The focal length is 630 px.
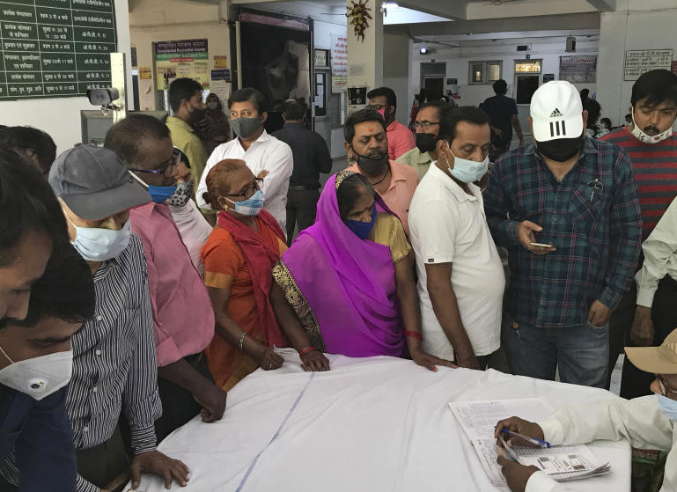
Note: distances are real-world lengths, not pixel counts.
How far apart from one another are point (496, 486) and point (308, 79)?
398 inches

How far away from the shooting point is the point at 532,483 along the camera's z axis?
1540mm

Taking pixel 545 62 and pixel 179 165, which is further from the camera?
pixel 545 62

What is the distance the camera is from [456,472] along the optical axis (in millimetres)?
1681

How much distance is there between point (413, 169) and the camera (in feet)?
11.8

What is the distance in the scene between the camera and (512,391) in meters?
2.13

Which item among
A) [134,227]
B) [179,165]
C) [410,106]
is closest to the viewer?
[134,227]

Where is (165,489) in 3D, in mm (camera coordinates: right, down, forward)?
(-451, 637, 1636)

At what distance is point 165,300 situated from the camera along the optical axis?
1965mm

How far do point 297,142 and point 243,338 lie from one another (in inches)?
135

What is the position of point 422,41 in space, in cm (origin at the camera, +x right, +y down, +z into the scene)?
(213, -521, 1599)

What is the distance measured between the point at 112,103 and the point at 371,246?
5.25ft

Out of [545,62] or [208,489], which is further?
[545,62]

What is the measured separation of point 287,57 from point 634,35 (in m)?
5.95

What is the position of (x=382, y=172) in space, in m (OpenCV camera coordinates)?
(0.24, -0.40, 3.39)

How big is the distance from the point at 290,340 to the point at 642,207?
5.62 ft

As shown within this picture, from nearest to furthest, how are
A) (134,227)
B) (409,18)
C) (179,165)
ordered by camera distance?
(134,227) < (179,165) < (409,18)

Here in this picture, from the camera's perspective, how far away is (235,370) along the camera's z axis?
242cm

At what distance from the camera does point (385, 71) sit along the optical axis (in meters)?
11.0

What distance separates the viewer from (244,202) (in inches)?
98.3

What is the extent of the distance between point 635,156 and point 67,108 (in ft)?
10.8

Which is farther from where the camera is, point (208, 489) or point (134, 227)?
point (134, 227)

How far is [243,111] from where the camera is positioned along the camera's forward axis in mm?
4278
